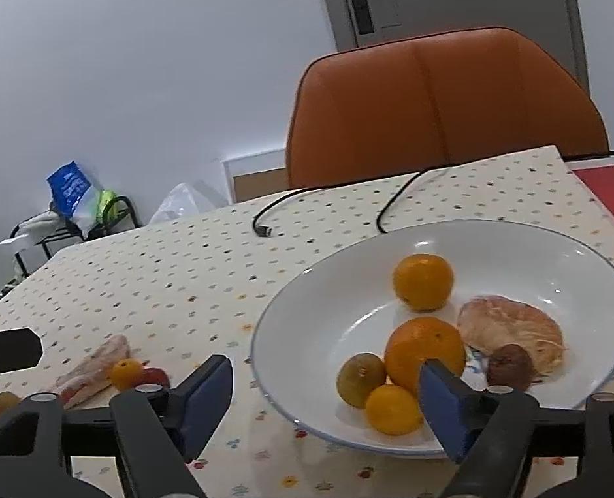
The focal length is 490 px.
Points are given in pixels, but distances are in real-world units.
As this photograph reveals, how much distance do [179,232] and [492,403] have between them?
54.1 centimetres

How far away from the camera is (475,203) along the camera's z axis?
44.9 cm

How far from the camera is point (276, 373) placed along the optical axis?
0.25 meters

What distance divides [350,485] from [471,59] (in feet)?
2.15

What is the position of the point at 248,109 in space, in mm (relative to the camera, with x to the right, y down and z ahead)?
(-222, -525, 1780)

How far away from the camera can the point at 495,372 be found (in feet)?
0.71

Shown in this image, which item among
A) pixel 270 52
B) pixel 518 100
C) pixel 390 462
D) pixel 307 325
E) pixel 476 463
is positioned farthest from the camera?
pixel 270 52

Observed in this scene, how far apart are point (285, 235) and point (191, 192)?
138.4 cm

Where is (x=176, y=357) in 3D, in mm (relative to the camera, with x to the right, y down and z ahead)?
(-95, 79, 340)

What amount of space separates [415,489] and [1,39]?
2.41m

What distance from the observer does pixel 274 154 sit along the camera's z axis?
1.81m

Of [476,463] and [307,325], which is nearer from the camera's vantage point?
[476,463]

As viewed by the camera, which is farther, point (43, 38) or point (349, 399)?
point (43, 38)

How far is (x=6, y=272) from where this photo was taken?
7.770 feet

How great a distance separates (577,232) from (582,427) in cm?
32.7

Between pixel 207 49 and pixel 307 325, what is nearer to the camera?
pixel 307 325

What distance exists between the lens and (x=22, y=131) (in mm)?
1969

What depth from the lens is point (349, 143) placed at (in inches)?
26.08

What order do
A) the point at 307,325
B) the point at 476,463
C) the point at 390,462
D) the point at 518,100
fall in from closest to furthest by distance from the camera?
the point at 476,463 < the point at 390,462 < the point at 307,325 < the point at 518,100

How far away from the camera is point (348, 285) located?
1.072ft

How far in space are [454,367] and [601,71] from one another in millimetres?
1593

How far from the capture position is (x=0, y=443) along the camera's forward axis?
6.9 cm

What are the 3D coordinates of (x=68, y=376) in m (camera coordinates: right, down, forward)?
(-0.174, 0.092, 0.316)
